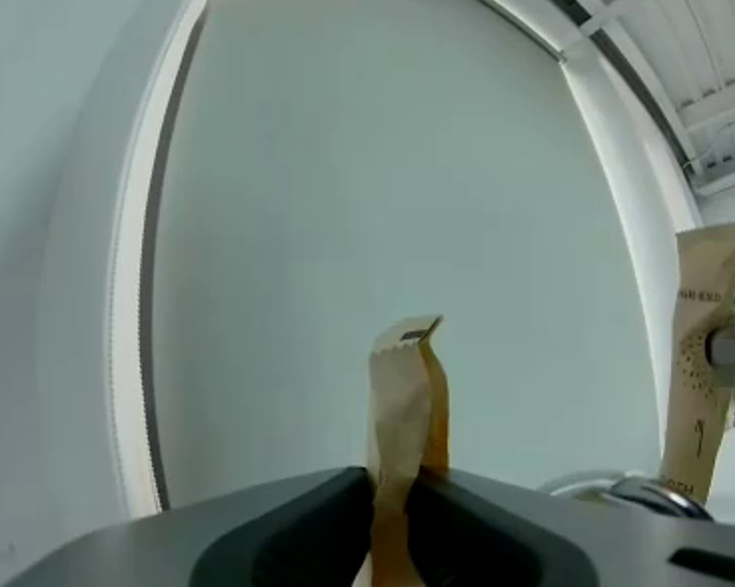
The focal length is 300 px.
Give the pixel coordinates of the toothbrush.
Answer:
(406, 404)

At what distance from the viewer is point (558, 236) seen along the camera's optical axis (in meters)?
0.711

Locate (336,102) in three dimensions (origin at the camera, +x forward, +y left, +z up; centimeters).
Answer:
(48.7, 5.6, 33.4)

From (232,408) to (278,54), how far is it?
0.578 m

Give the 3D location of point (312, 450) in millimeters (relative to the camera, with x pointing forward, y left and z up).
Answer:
(330, 68, -187)

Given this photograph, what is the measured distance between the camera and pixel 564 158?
0.885 meters

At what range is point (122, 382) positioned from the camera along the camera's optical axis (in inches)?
9.66

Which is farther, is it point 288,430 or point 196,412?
point 288,430

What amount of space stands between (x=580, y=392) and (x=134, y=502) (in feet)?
2.750

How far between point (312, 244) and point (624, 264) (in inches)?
48.32

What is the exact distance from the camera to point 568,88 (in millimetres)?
1228

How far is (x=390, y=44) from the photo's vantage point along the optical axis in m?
0.612

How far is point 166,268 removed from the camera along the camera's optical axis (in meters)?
0.318

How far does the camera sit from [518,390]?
50.2 centimetres

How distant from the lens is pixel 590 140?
1130 millimetres

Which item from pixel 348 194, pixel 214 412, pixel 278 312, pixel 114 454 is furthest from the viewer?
pixel 348 194

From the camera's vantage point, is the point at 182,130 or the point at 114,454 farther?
the point at 182,130

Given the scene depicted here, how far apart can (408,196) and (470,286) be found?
0.188 meters
